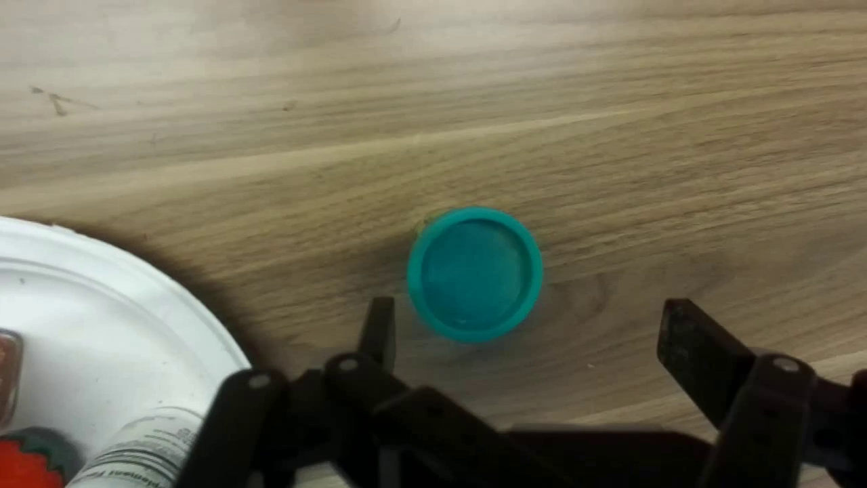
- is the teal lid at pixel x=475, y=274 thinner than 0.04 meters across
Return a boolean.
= false
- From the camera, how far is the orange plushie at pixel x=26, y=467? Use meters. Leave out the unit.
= 0.196
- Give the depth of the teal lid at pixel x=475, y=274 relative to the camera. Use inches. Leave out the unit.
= 7.4
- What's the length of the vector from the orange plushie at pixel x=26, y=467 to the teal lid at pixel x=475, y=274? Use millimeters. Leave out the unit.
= 192
